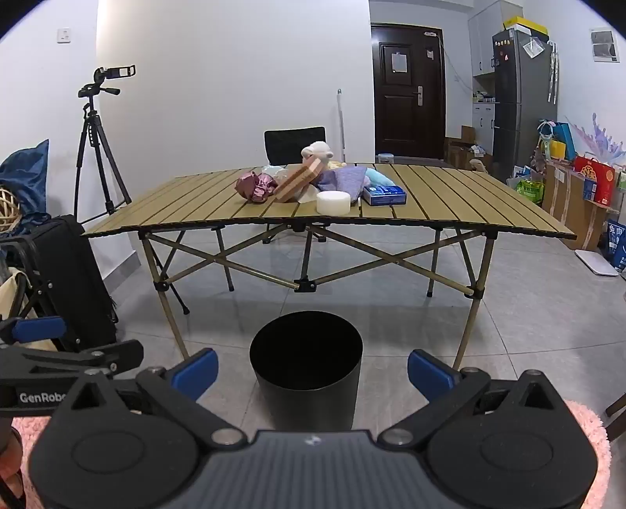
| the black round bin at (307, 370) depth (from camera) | 705mm |
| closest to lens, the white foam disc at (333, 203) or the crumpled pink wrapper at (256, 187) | the white foam disc |
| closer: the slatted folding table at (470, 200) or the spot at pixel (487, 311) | the slatted folding table at (470, 200) |
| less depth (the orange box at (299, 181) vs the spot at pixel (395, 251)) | the orange box at (299, 181) |
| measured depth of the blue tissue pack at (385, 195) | 519mm |
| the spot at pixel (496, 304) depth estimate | 1015mm |
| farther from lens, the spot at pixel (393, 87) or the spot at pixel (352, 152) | the spot at pixel (393, 87) |
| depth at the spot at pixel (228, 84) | 1757mm |
